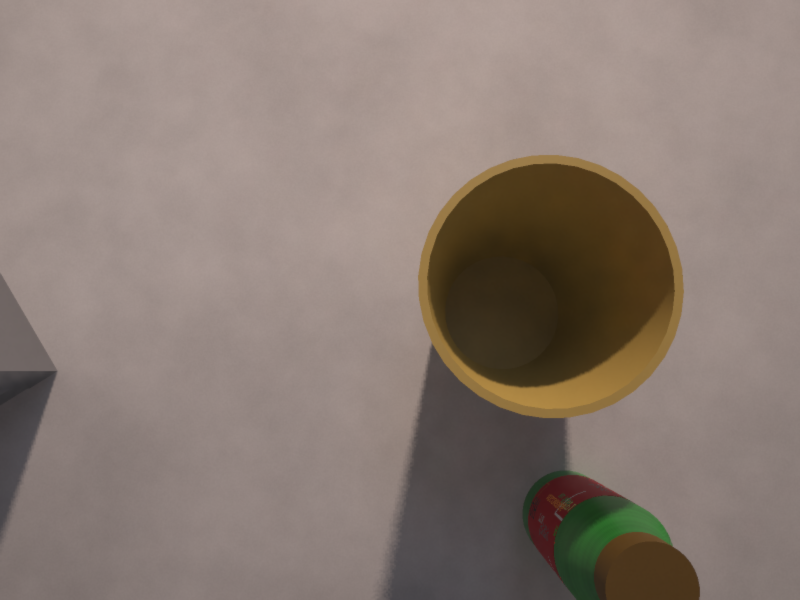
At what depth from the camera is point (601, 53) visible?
355 millimetres

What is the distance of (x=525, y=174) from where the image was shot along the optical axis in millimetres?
239

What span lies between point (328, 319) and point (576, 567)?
16.3 centimetres

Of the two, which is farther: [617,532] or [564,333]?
[564,333]

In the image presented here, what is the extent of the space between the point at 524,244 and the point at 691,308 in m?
0.096

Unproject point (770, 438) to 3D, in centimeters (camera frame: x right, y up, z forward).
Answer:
(18.1, -6.8, 33.5)

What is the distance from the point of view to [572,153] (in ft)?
1.147

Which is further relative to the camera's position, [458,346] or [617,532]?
[458,346]

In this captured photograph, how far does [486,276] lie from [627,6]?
16.2 centimetres

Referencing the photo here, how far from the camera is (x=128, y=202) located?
0.347m

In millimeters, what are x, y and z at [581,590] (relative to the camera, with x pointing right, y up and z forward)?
(64, -103, 243)

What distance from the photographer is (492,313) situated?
33.7 centimetres

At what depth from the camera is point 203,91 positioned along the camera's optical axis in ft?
1.158

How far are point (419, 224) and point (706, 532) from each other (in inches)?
8.05

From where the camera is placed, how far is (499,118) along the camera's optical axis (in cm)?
35.1

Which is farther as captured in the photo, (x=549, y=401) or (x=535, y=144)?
(x=535, y=144)

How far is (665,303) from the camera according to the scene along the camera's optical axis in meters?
0.232
